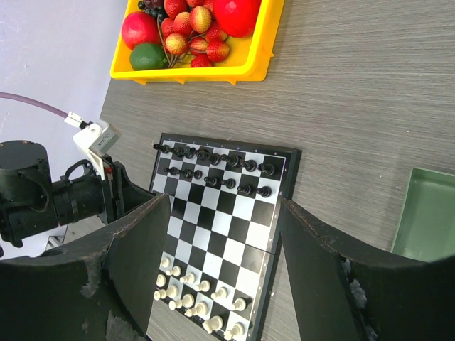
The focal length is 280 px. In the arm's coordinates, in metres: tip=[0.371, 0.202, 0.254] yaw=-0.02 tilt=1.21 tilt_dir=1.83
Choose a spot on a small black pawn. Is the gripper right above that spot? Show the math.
Small black pawn: at (264, 192)
Where the gripper would land: (341, 223)
Offset right in the picture ≈ -0.090 m
Offset up in the picture ≈ 0.043 m
Picture right, in the arm's axes = (cos(yaw), sin(yaw)) = (cos(-0.02), sin(-0.02)) = (1.000, -0.020)
Picture up, in the arm's axes = (-sin(yaw), cos(yaw)) = (0.020, 1.000)
Move = offset right × picture right + offset up × picture up = -0.090 × (1.000, -0.020) + 0.043 × (0.020, 1.000) = (-0.089, 0.045) m
Target = tip + move = (0.371, 0.202) + (-0.089, 0.045) = (0.282, 0.247) m
Distance to move = √((-0.089)² + 0.045²) = 0.100 m
Lined up (within 0.02 m)? 0.100 ≥ 0.02, so no
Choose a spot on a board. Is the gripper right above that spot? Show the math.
Board: at (223, 239)
Where the gripper would land: (341, 223)
Offset right in the picture ≈ -0.165 m
Offset up in the picture ≈ -0.019 m
Picture right, in the arm's axes = (cos(yaw), sin(yaw)) = (cos(-0.02), sin(-0.02)) = (1.000, -0.020)
Picture up, in the arm's axes = (-sin(yaw), cos(yaw)) = (0.020, 1.000)
Move = offset right × picture right + offset up × picture up = -0.165 × (1.000, -0.020) + (-0.019) × (0.020, 1.000) = (-0.165, -0.016) m
Target = tip + move = (0.371, 0.202) + (-0.165, -0.016) = (0.206, 0.186) m
Distance to move = √((-0.165)² + (-0.016)²) = 0.166 m
Lined up (within 0.02 m)? 0.166 ≥ 0.02, so no
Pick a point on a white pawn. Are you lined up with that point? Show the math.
White pawn: at (222, 294)
Where the gripper would land: (341, 223)
Offset right in the picture ≈ -0.166 m
Offset up in the picture ≈ -0.094 m
Picture right, in the arm's axes = (cos(yaw), sin(yaw)) = (cos(-0.02), sin(-0.02)) = (1.000, -0.020)
Picture up, in the arm's axes = (-sin(yaw), cos(yaw)) = (0.020, 1.000)
Move = offset right × picture right + offset up × picture up = -0.166 × (1.000, -0.020) + (-0.094) × (0.020, 1.000) = (-0.168, -0.091) m
Target = tip + move = (0.371, 0.202) + (-0.168, -0.091) = (0.203, 0.111) m
Distance to move = √((-0.168)² + (-0.091)²) = 0.191 m
Lined up (within 0.02 m)? 0.191 ≥ 0.02, so no
